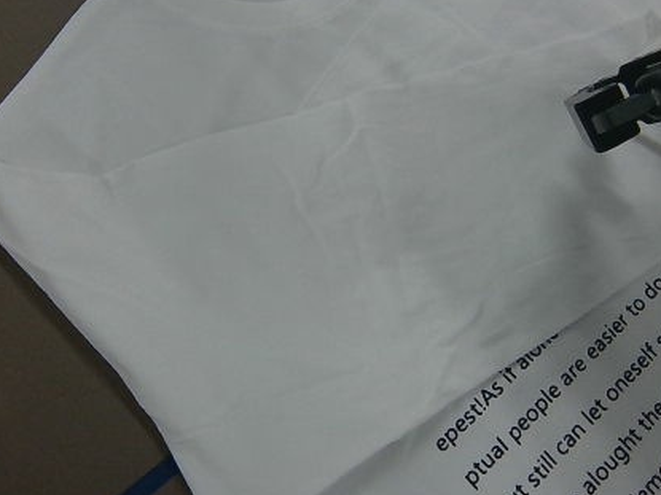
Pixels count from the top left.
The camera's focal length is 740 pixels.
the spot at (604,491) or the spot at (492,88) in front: spot at (604,491)
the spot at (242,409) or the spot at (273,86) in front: spot at (242,409)
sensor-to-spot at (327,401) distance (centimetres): 39.7
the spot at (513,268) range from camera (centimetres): 42.8
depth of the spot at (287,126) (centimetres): 44.6
